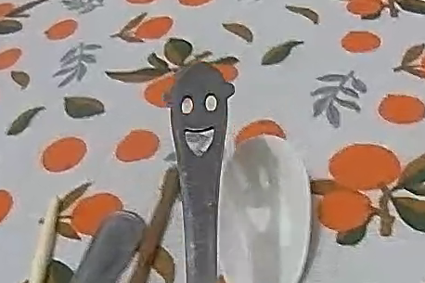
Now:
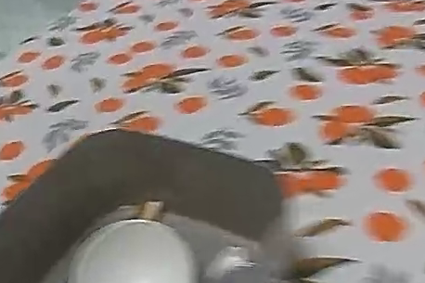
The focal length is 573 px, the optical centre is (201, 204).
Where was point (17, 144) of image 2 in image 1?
out of view
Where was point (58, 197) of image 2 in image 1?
out of view
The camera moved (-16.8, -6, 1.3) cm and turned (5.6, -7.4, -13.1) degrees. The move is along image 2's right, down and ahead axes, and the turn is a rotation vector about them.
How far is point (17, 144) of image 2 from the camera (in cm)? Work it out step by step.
In image 1: out of view, so can't triangulate
Depth by eye ≈ 40.0 cm
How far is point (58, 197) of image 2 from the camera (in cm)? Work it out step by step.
In image 1: out of view, so can't triangulate
Depth by eye ≈ 29.3 cm
